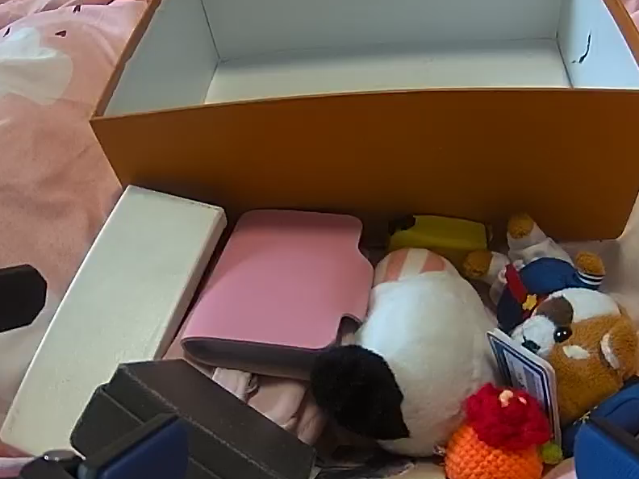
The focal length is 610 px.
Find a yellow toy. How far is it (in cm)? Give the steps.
Location: (441, 231)
Opposite edges: (391, 224), (482, 249)
Apparent size = sqrt((482 - 391)^2 + (249 - 224)^2) = 94 px
Real size ≈ 5.0 cm
Distance from the camera = focal length * real size / apparent size = 610 * 5.0 / 94 = 32.4 cm
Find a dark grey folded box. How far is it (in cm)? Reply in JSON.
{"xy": [208, 445], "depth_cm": 19.3}
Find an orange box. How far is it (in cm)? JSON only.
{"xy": [386, 155], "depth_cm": 29.5}
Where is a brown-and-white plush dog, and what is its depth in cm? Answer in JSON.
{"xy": [586, 340], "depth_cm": 26.0}
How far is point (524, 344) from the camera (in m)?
0.275
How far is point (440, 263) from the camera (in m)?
0.304
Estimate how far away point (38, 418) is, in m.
0.247
